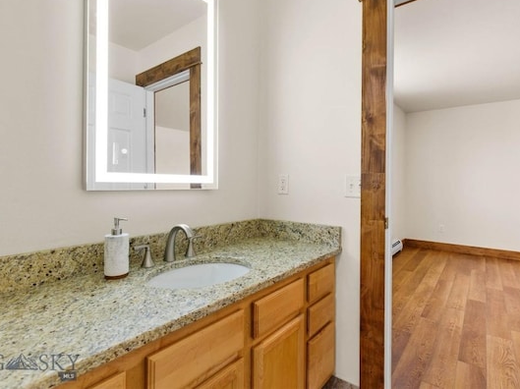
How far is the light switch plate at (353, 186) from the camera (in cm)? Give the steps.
Edge pixels: (352, 175), (352, 197)
Real size ≈ 11.7 cm
Size in the image = 197 - 175 = 22 px
Focal length ≈ 280 px
Depth = focal length · real size / size in the image = 280 · 11.7 / 22 = 148.9 cm
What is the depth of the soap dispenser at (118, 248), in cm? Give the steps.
Edge pixels: (116, 217), (116, 278)
Real size ≈ 21.2 cm
Size in the image = 278 - 217 = 61 px
Depth = focal length · real size / size in the image = 280 · 21.2 / 61 = 97.3 cm
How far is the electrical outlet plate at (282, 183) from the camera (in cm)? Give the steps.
Edge pixels: (283, 174), (282, 194)
Real size ≈ 12.5 cm
Size in the image = √((283 - 282)² + (194 - 174)²) = 20 px
Depth = focal length · real size / size in the image = 280 · 12.5 / 20 = 175.0 cm
